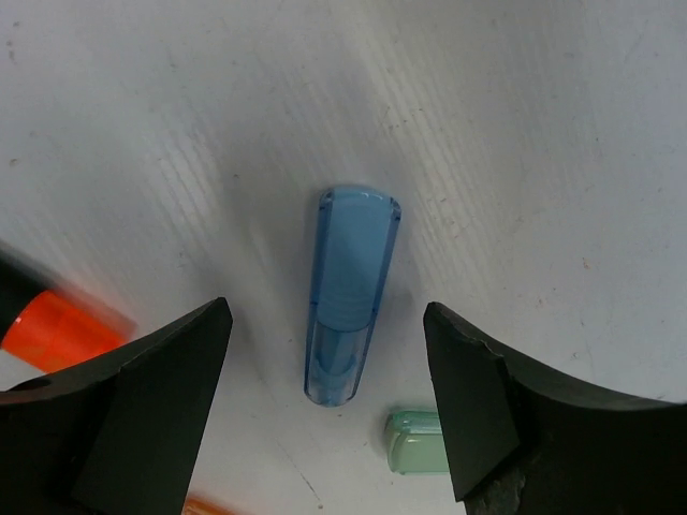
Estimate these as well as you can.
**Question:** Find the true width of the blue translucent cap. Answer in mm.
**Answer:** 25

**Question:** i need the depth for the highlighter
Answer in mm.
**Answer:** 142

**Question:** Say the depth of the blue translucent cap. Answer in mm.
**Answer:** 142

